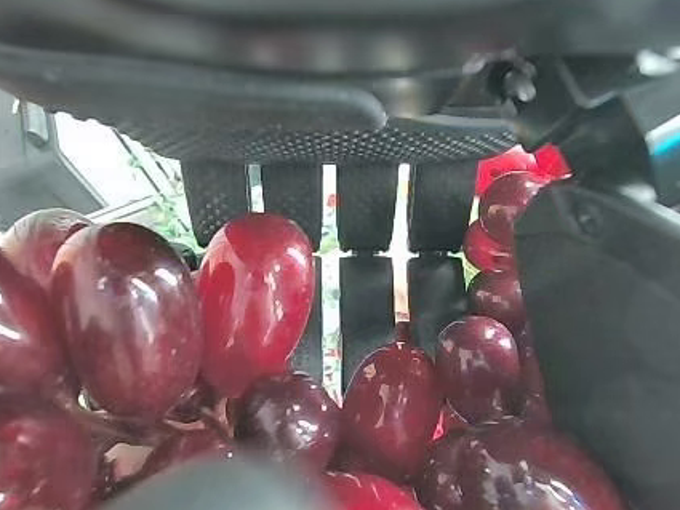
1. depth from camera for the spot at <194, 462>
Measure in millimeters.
73
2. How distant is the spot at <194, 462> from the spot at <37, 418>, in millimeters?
26
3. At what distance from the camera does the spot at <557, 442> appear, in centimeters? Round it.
7
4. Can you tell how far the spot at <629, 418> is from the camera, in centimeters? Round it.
6
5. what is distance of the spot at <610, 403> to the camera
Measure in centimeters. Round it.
6
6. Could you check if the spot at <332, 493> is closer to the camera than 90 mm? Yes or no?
yes
